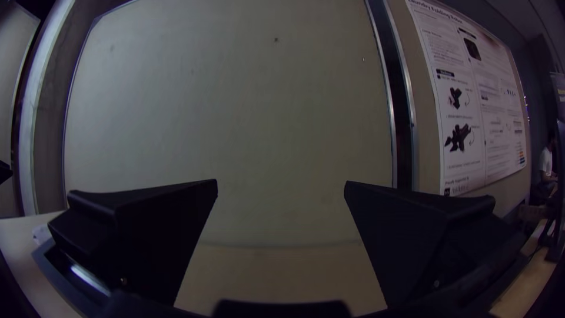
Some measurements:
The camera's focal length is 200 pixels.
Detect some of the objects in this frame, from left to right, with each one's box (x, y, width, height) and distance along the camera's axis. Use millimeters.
1. beige partition board: [64, 0, 328, 246]; 606 mm
2. beige partition board: [387, 0, 144, 217]; 630 mm

